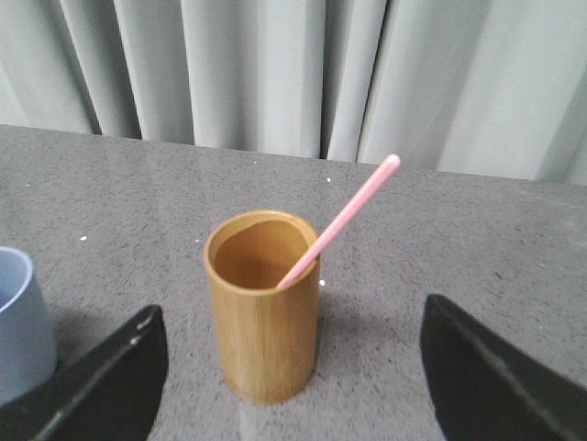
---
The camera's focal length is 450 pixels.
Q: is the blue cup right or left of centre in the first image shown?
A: left
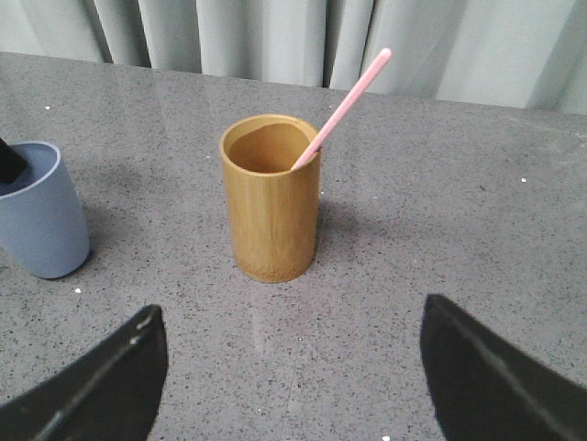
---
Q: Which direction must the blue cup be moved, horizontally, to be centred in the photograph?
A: right
